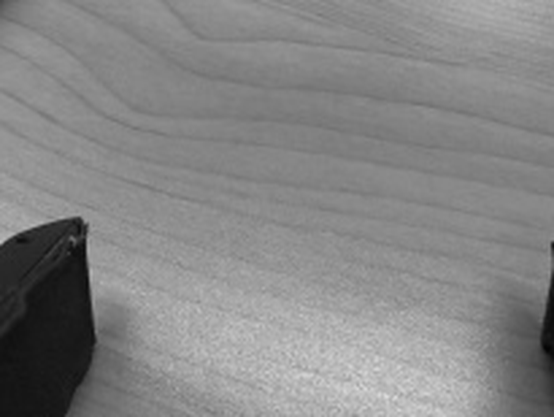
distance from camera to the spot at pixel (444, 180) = 12.0 centimetres
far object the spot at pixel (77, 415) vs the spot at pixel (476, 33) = the spot at pixel (476, 33)
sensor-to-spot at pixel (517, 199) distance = 11.8 centimetres
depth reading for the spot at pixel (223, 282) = 10.9 centimetres
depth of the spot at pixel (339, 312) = 10.6 centimetres
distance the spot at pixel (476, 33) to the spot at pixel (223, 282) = 8.6 centimetres
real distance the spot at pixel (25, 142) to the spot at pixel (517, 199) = 10.2 centimetres
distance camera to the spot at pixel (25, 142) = 12.4 centimetres
